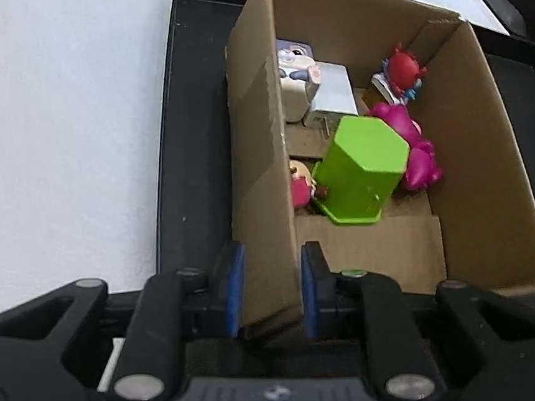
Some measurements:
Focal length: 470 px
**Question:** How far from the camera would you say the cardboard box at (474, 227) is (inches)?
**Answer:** 10.9 inches.

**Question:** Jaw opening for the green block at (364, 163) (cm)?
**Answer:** 4.6 centimeters.

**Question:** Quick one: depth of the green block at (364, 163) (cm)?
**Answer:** 26.4 centimeters.

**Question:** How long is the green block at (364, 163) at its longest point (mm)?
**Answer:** 70 millimeters.

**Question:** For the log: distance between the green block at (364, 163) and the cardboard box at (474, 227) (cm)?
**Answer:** 9.0 centimeters.

